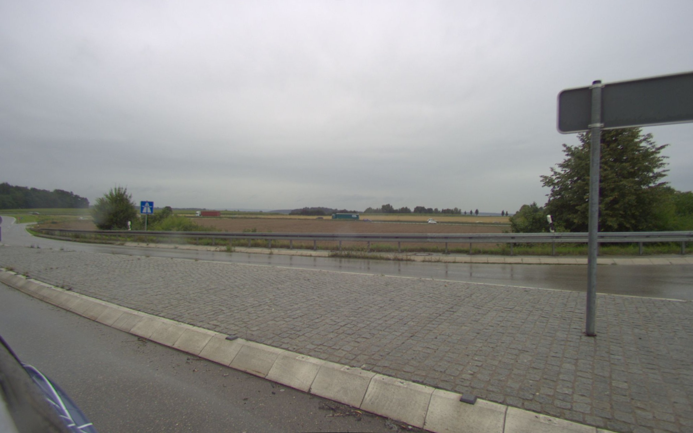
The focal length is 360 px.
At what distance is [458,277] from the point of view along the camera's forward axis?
12441 mm

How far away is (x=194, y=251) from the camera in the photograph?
17825 millimetres

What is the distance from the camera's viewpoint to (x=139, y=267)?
931cm

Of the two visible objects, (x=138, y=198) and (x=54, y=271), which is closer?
(x=54, y=271)

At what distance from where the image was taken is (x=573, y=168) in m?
16.3

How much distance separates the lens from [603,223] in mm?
15284

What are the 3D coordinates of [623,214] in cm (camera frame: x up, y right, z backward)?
(5, 1234, -1576)

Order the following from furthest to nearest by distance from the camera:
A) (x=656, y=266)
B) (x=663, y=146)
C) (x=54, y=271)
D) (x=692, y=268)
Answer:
(x=663, y=146), (x=656, y=266), (x=692, y=268), (x=54, y=271)

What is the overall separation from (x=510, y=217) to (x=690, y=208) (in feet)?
26.9

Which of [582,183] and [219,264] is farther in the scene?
[582,183]

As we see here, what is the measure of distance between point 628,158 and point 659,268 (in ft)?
25.5

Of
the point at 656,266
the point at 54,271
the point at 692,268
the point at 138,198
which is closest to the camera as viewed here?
the point at 54,271

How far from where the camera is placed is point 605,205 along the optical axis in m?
14.8

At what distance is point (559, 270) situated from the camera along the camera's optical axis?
1020 cm

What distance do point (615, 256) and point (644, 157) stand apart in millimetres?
6674

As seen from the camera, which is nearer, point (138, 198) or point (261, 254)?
point (261, 254)

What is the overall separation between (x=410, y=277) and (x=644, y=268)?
7.31 metres

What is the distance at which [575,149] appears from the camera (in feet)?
56.4

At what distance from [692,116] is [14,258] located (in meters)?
17.2

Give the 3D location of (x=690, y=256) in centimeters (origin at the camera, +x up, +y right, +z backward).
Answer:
(-120, 1047, -1079)

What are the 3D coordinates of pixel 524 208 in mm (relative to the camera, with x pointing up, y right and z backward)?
(358, 10264, -20090)

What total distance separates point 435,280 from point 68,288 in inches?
412

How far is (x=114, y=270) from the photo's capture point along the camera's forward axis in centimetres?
880
